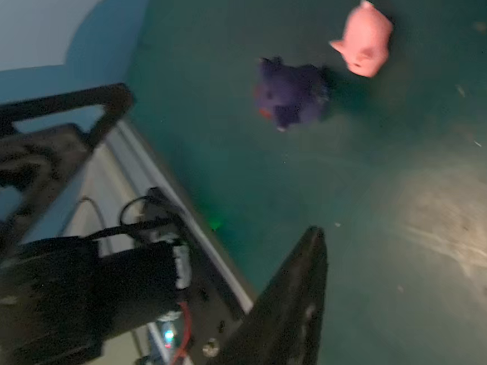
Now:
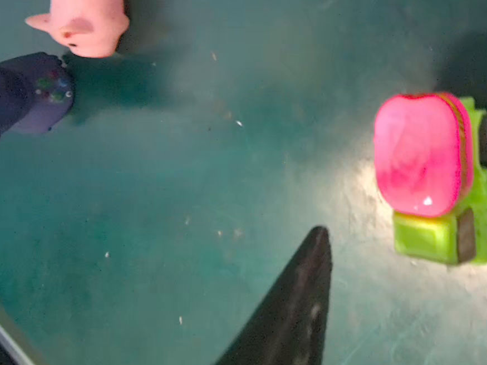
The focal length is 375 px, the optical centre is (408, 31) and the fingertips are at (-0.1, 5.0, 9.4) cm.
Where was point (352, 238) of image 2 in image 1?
out of view
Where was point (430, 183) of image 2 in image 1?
out of view
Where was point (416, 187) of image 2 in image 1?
out of view
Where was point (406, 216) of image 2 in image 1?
out of view
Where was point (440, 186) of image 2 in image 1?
out of view
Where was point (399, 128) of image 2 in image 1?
out of view
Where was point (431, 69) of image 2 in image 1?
out of view
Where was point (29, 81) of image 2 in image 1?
[312, 85]
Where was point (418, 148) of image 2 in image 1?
out of view
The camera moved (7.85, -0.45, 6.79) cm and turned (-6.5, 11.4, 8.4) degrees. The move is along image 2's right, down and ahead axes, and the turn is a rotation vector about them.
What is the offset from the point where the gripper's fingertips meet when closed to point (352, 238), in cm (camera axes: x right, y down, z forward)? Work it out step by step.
Same point in image 1: out of view, so can't triangulate
Depth ≈ 14.5 cm
Right of the camera ≈ -2.2 cm
Down from the camera ≈ 7.5 cm
Offset = (right, down, depth) - fingertips = (-2.2, 7.5, 14.5) - (-0.1, 5.0, 9.4) = (-2.1, 2.5, 5.1) cm
Between the fingers? no
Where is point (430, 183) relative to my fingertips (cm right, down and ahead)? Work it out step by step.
Same point in image 1: out of view, so can't triangulate
Depth ≈ 9.0 cm
Right of the camera ≈ 0.5 cm
Down from the camera ≈ 3.4 cm
Offset = (right, down, depth) - fingertips = (0.5, 3.4, 9.0) - (-0.1, 5.0, 9.4) = (0.6, -1.6, -0.4) cm
Between the fingers? maybe
